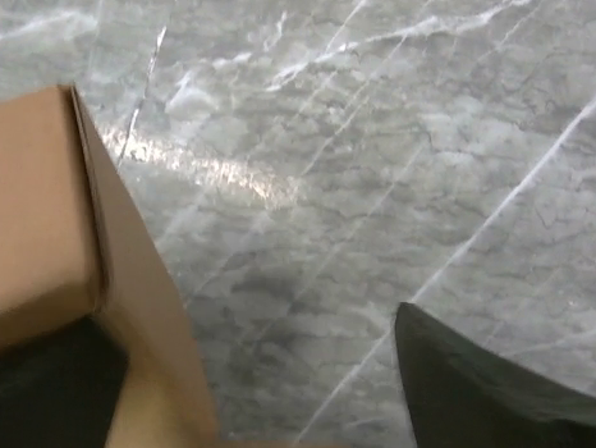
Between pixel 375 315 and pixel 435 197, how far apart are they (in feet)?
0.188

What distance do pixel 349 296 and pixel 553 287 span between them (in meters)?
0.085

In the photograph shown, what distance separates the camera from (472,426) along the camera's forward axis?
0.089 meters

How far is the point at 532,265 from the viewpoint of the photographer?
21.4 centimetres

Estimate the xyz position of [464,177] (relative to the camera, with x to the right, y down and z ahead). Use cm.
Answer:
(7.1, -2.0, 22.0)

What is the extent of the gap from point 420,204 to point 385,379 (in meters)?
0.077

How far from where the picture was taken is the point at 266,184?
229 mm

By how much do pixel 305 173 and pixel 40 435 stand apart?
159mm

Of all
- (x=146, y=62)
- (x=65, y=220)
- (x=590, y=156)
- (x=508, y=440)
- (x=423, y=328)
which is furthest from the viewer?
(x=146, y=62)

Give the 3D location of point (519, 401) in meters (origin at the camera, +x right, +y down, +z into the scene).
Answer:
(0.034, 0.027, 0.077)

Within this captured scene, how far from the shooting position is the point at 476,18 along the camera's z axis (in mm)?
226

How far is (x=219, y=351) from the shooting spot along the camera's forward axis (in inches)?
8.82

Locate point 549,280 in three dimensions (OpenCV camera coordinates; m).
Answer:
(0.105, 0.024, 0.213)

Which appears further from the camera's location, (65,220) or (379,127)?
(379,127)

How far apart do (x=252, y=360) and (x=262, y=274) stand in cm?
3.9

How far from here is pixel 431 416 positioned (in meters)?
0.114

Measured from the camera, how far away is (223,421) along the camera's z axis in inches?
8.71

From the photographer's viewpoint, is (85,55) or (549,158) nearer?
(549,158)

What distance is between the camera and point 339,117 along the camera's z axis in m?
0.228

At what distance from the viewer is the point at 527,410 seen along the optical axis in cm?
7.2

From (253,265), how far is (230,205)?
0.029m

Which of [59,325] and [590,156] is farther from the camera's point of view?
[590,156]

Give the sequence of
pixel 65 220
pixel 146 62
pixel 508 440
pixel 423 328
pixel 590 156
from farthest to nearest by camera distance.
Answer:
1. pixel 146 62
2. pixel 590 156
3. pixel 423 328
4. pixel 65 220
5. pixel 508 440
